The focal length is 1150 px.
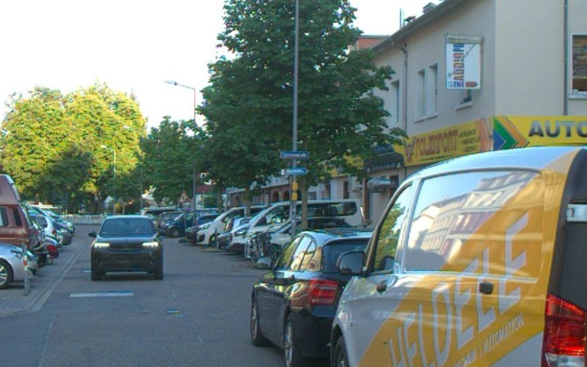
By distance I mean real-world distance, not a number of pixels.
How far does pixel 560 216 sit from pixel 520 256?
1.39ft

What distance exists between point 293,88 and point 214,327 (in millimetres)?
21089

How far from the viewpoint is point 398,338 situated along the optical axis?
7.23 meters

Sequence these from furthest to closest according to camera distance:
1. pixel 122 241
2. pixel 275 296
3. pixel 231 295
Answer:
1. pixel 122 241
2. pixel 231 295
3. pixel 275 296

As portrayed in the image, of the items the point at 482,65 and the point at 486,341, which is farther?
the point at 482,65

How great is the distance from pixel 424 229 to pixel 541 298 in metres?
2.09

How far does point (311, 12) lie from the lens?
35503 mm

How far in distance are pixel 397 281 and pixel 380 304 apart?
1.27ft

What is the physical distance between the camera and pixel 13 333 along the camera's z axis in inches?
609

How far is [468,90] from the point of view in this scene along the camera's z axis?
34.9 m

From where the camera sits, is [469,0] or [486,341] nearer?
[486,341]

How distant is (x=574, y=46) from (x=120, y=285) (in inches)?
625

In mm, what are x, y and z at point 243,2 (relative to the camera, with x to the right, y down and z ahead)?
(-1643, -5570, 37446)

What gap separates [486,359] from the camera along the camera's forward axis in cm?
566

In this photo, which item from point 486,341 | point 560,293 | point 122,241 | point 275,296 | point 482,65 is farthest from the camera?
point 482,65

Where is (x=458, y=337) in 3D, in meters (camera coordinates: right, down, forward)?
(0.84, 0.76, 6.07)

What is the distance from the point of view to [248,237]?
41057 millimetres

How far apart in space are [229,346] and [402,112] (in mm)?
30947

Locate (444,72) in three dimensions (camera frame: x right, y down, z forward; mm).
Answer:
(4924, -3487, 39017)

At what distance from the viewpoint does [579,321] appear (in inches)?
192

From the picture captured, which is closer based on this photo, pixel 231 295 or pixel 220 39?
pixel 231 295

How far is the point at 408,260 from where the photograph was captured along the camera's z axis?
289 inches

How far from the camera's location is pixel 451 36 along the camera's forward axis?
3814 centimetres
